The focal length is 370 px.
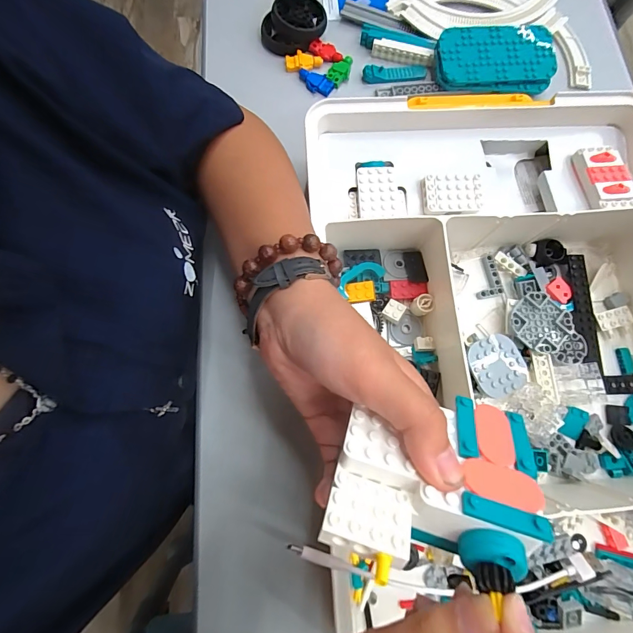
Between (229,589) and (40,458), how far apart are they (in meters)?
0.195

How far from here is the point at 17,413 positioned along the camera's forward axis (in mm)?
172

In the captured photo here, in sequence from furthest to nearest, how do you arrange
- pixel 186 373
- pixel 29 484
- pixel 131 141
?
pixel 186 373, pixel 131 141, pixel 29 484

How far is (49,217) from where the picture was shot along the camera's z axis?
17.3 cm

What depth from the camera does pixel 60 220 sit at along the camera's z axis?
0.583 ft

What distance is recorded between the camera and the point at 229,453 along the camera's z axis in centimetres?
31.6

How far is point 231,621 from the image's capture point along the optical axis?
29.5cm

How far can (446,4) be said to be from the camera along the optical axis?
15.79 inches

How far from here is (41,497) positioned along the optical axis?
7.15 inches

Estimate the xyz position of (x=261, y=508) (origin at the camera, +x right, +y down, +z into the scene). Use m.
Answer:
(-0.043, 0.151, 0.308)

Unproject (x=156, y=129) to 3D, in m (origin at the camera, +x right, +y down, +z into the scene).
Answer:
(-0.100, -0.119, 0.225)

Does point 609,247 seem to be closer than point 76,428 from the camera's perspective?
No

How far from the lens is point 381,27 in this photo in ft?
1.273

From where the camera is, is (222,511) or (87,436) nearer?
(87,436)

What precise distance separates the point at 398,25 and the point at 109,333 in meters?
0.439

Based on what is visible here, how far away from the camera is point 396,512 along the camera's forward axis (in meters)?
0.145

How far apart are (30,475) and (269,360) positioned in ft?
0.381

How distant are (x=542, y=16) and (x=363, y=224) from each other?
0.373m

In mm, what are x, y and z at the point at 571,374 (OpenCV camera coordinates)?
(214, 47, 303)

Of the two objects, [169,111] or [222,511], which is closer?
[169,111]

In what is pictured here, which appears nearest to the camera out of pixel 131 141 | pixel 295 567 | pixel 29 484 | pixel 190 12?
pixel 29 484

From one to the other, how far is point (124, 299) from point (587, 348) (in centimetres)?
36.1

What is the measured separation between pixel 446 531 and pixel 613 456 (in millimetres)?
244
